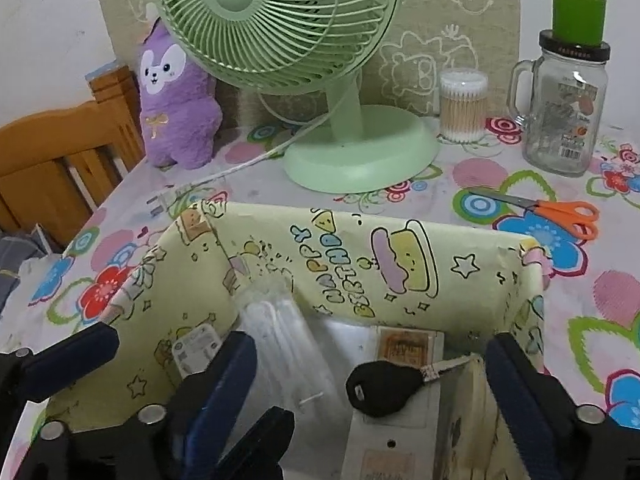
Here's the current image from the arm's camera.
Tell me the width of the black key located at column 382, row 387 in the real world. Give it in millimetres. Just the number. 34
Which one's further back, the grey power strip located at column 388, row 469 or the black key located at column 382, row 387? black key
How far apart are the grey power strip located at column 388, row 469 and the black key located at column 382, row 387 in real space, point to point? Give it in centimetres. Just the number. 4.3
